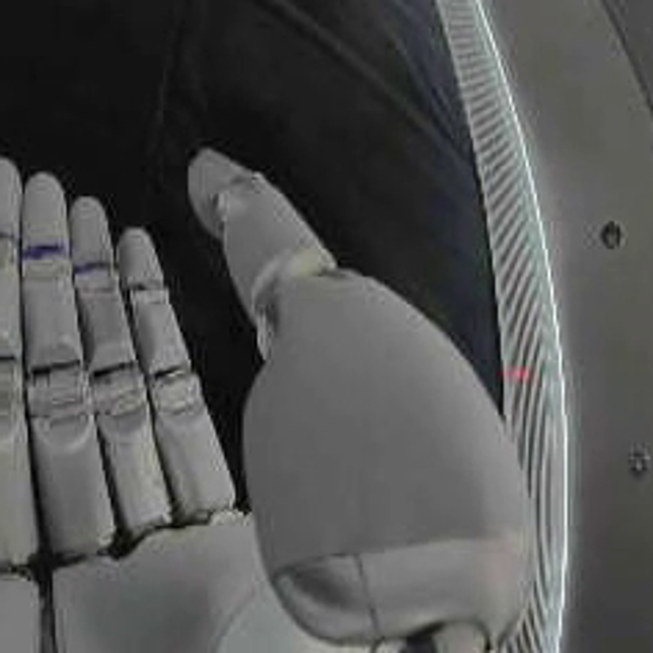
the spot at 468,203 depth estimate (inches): 48.2
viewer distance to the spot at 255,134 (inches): 28.2
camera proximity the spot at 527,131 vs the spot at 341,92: spot at 341,92
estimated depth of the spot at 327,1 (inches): 38.0
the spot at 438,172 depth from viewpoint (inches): 44.5
